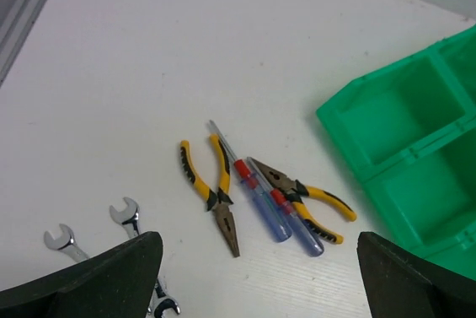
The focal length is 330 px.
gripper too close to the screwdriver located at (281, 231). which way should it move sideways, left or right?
left
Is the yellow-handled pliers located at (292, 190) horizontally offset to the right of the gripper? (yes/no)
yes
